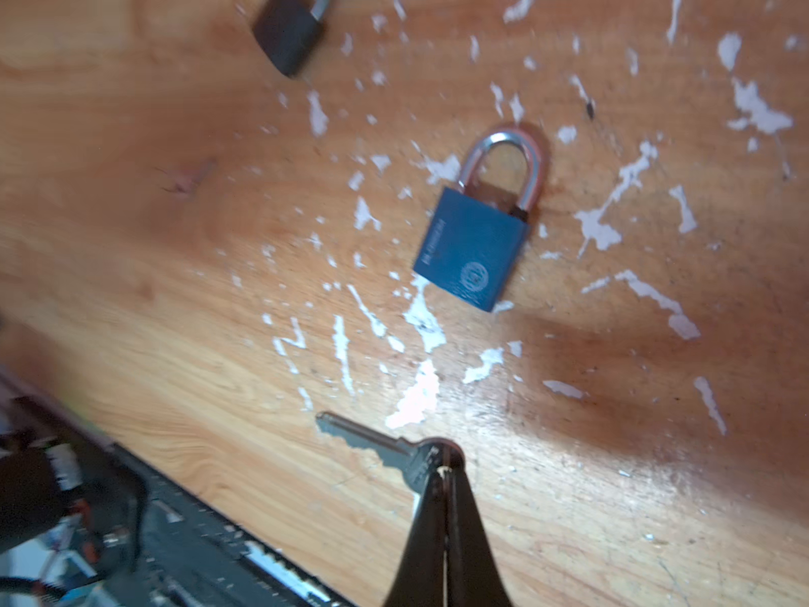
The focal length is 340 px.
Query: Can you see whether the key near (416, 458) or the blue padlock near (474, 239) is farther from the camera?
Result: the blue padlock
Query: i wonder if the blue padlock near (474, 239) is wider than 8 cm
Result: no
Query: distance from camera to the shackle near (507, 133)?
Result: 12.8 cm
